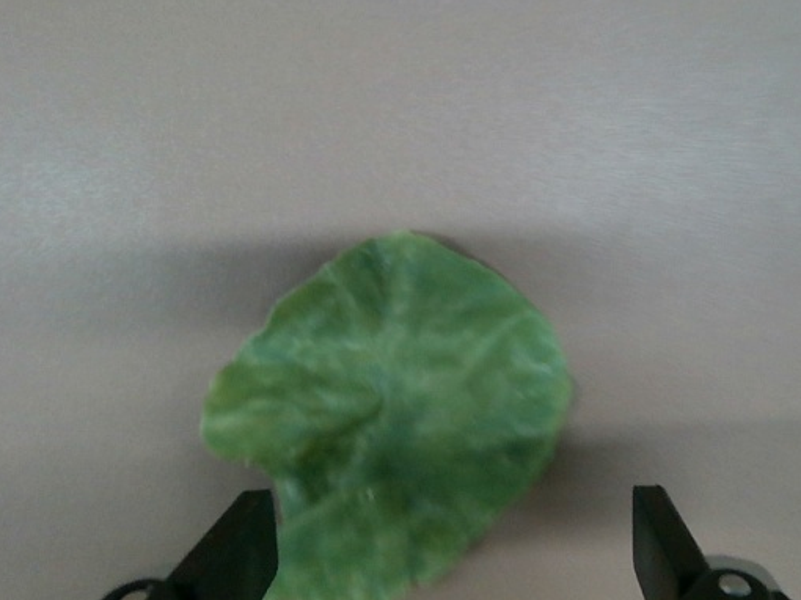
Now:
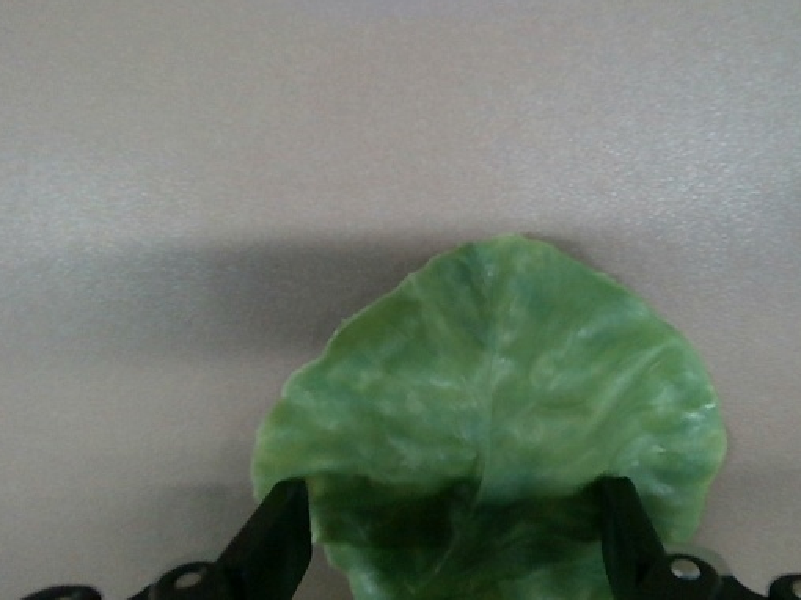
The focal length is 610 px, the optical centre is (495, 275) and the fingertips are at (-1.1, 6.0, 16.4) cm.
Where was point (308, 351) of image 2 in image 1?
[251, 320]
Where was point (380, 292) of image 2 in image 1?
[304, 278]
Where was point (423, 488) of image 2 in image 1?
[338, 423]
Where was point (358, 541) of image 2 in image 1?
[284, 459]
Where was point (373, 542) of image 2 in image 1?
[295, 460]
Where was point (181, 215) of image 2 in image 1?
[143, 207]
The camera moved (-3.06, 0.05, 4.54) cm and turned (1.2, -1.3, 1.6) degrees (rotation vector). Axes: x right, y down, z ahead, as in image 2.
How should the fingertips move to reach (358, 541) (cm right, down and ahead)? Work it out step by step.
In image 1: (284, 459)
Lens distortion: small
With the camera's turn undone = (284, 459) rotated by (-1.2, 1.3, -1.6) degrees = (303, 477)
Shift in y = 477 - 541 = -64 px
Pixels from centre = 477 - 275 = 202 px
Depth = (focal length * move down - pixels from centre * move ahead) / shift = (610 * 0.05 - 202 * 4.54) / (-64) = (30.5 - 917.08) / (-64) = -886.58 / (-64) = 13.9 cm
Right of the camera = (x - centre x) * depth / focal length = (358 - 495) * 13.9 / 610 = -3.1 cm
Down from the camera = (y - centre y) * depth / focal length = (541 - 275) * 13.9 / 610 = 6.1 cm
From the fingertips = (right, down, depth) - fingertips = (-3.1, 6.1, 13.9) - (-1.1, 6.0, 16.4) = (-2.0, 0.1, -2.5) cm
Between the fingers? maybe
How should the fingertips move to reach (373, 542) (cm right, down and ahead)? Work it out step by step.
In image 1: (295, 460)
Lens distortion: small
With the camera's turn undone = (295, 460) rotated by (-1.2, 1.3, -1.6) degrees = (314, 478)
Shift in y = 478 - 542 = -64 px
Pixels from centre = 478 - 275 = 203 px
Depth = (focal length * move down - pixels from centre * move ahead) / shift = (610 * 0.05 - 203 * 4.54) / (-64) = (30.5 - 921.62) / (-64) = -891.12 / (-64) = 13.9 cm
Right of the camera = (x - centre x) * depth / focal length = (373 - 495) * 13.9 / 610 = -2.8 cm
Down from the camera = (y - centre y) * depth / focal length = (542 - 275) * 13.9 / 610 = 6.1 cm
From the fingertips = (right, down, depth) - fingertips = (-2.8, 6.1, 13.9) - (-1.1, 6.0, 16.4) = (-1.7, 0.1, -2.5) cm
Between the fingers? yes
